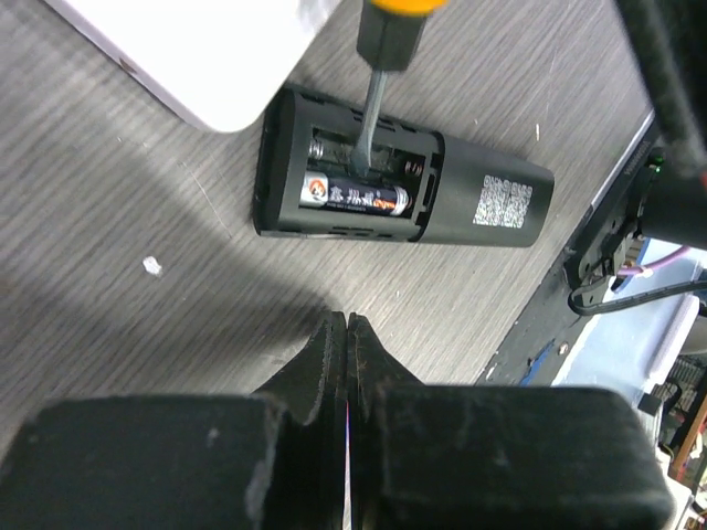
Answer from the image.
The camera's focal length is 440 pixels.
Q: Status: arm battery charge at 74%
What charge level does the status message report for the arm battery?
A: The arm battery charge is reported as 74%.
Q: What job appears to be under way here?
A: A screwdriver is being used at the open battery compartment of a handheld device, perhaps to pry out a battery.
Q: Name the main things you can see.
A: Black device, batteries, screwdriver, white object, gripper jaws, table, cables
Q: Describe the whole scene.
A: A black handheld device with its battery compartment open lies on a grey wood-grain table, and the tip of a screwdriver reaches into it. Black gripper jaws show at the bottom, and part of a white object is at the upper left. Cables and other clutter can be seen past the table's edge on the right.
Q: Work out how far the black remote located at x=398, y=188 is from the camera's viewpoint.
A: 5.5in
